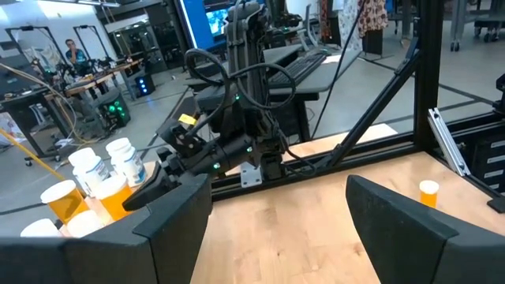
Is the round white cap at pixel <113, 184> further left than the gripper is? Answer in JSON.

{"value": true}

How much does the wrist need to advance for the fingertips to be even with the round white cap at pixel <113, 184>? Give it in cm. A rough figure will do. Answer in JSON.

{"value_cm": 22}

